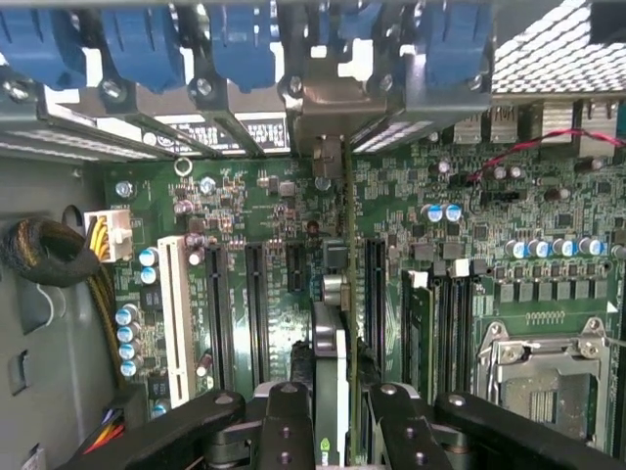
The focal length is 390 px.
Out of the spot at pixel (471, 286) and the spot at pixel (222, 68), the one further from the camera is the spot at pixel (471, 286).
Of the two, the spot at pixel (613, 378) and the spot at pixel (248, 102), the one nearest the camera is the spot at pixel (248, 102).
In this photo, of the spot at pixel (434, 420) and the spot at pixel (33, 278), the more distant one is the spot at pixel (33, 278).
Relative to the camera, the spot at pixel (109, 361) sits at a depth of eight inches.
